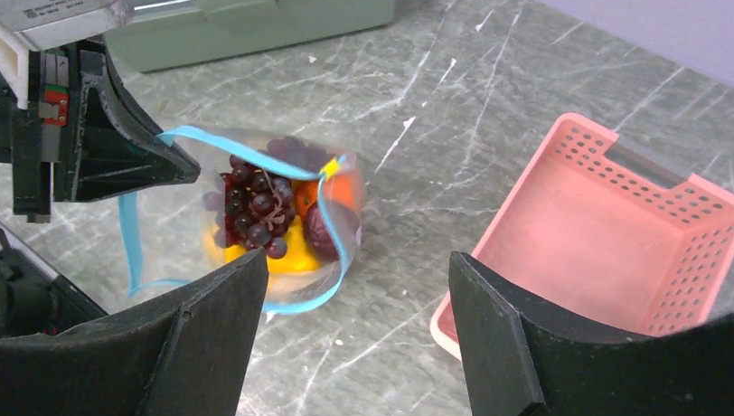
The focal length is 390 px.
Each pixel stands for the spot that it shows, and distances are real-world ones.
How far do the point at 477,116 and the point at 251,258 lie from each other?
466 mm

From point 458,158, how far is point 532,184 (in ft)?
0.32

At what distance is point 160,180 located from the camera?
27.7 centimetres

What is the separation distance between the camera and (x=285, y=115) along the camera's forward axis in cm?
55.3

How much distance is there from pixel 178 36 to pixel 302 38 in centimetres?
16.5

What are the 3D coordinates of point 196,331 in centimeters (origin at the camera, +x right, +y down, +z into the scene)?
(-3.9, 2.8, 9.0)

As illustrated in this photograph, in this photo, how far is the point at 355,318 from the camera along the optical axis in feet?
1.50

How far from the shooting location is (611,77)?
1.772 ft

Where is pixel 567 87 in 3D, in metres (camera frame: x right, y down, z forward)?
(0.279, -0.168, 0.540)

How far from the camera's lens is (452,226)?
0.49 metres

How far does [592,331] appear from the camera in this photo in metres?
0.07

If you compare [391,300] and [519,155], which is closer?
[391,300]

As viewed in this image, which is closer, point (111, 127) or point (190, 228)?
point (111, 127)

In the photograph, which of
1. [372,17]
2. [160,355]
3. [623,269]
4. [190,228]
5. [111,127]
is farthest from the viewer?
[372,17]

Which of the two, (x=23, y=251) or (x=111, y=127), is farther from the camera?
(x=23, y=251)

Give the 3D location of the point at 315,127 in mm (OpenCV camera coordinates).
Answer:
(-70, -111, 544)

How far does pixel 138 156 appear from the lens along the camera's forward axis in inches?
9.84

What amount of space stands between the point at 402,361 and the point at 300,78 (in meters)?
0.41

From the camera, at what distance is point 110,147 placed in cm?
23.4

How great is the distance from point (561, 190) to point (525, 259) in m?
0.10

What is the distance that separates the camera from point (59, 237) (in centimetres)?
51.6

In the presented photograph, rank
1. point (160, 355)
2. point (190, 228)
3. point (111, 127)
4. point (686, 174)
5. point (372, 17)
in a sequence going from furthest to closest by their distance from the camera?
point (372, 17)
point (190, 228)
point (686, 174)
point (111, 127)
point (160, 355)

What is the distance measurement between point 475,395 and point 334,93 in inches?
19.80
